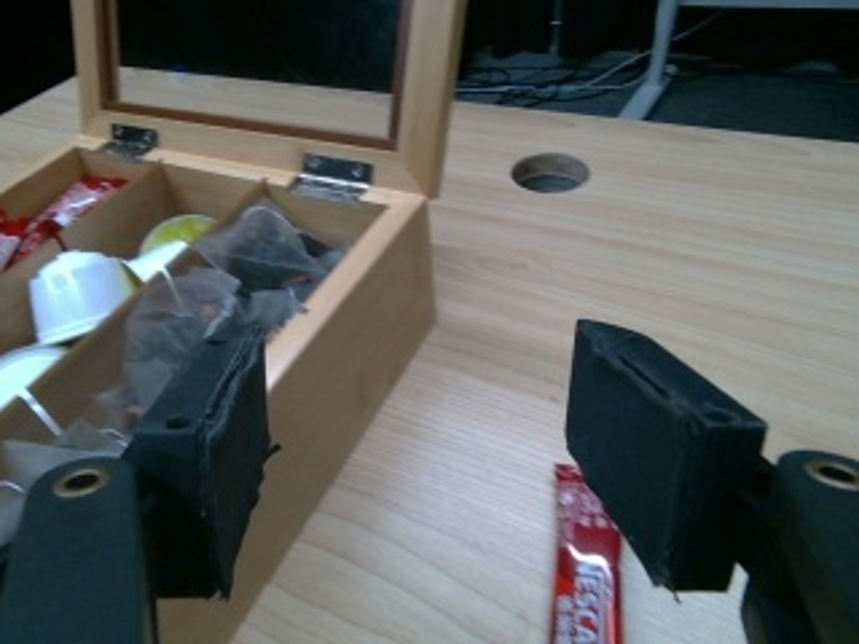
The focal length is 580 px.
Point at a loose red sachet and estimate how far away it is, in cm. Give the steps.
Location: (586, 570)
Opposite edges: (554, 554), (621, 554)
Size in the image = 621 - 554 = 67 px
Real size ≈ 2.1 cm
Distance from the camera = focal length * real size / size in the image = 580 * 2.1 / 67 = 18.2 cm
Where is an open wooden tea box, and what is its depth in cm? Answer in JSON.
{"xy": [379, 323], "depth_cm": 24.0}
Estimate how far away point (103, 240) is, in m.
0.28
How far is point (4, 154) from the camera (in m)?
0.52
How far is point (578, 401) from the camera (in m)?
0.10
